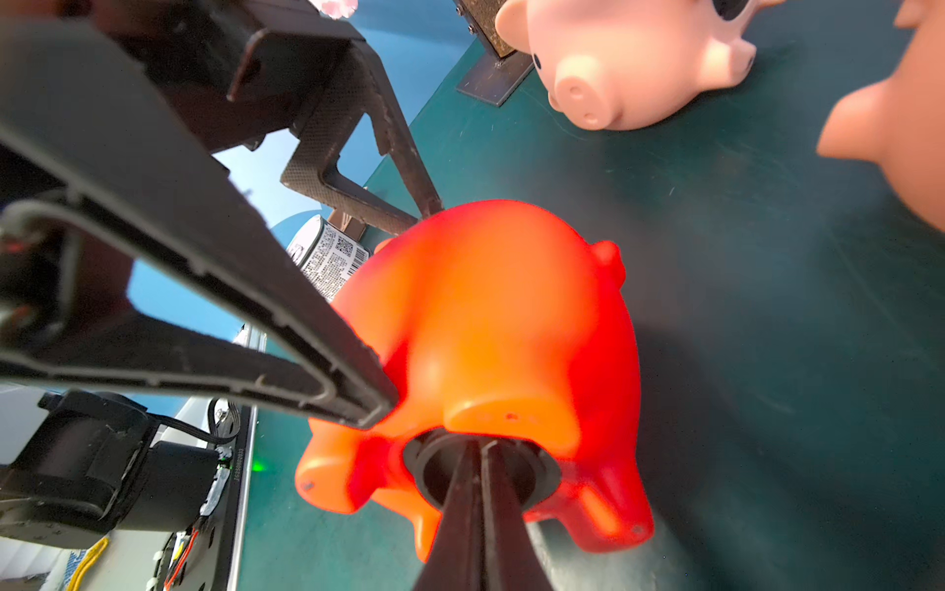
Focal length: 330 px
(1) To aim at the red plastic piggy bank at (487, 309), where should the TCP go, across and up or down? A rough figure will do.
Solution: 0 cm right, 4 cm up.
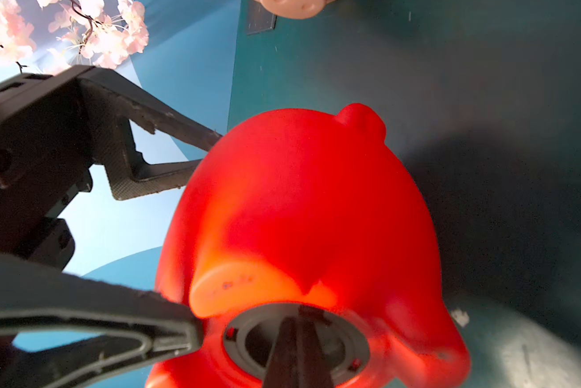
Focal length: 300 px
(2) To aim at the red plastic piggy bank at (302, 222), where should the TCP go, across and up or down? A rough figure will do.
Solution: 0 cm right, 4 cm up.
